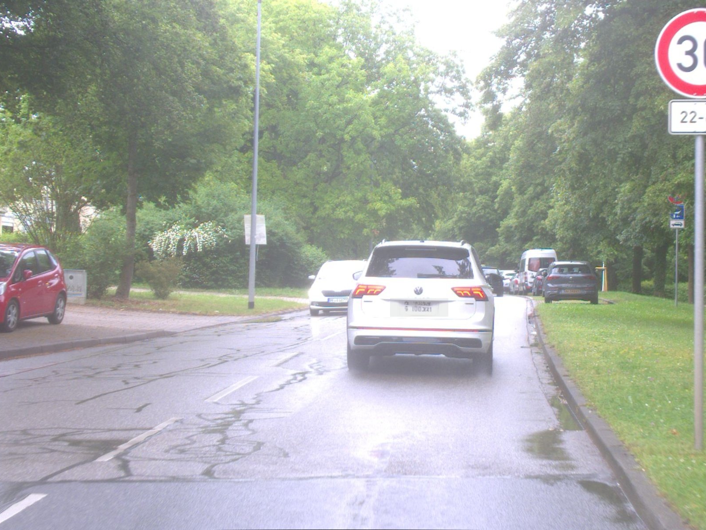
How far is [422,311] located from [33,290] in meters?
11.2

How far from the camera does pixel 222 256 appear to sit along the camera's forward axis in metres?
57.3

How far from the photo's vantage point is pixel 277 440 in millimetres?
11686

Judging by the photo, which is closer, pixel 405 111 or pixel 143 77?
pixel 143 77

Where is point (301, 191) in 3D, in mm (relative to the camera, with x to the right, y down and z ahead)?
(-2420, -3397, 70670)

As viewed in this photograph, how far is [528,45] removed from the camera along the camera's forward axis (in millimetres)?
32512

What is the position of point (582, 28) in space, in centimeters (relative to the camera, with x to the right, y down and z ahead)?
(473, -483, 3118)

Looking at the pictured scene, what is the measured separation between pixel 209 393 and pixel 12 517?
7329 mm

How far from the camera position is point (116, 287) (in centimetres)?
3964

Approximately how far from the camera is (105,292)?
39936mm

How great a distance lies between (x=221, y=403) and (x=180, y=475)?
456cm

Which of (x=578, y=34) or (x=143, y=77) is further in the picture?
(x=578, y=34)

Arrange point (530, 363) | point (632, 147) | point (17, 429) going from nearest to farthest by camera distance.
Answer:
point (17, 429) < point (530, 363) < point (632, 147)

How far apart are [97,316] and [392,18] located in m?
48.6

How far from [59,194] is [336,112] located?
27908mm

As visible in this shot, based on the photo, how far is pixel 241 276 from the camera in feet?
190

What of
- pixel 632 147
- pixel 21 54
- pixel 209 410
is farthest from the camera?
pixel 632 147

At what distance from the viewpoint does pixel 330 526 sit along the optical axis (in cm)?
805

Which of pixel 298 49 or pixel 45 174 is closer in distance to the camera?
pixel 45 174

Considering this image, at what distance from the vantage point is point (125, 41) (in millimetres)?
28390

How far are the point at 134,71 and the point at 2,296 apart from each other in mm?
5149

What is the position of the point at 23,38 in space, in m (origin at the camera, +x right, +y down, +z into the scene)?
(-5.98, -4.07, 27.34)

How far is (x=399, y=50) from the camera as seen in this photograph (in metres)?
74.9
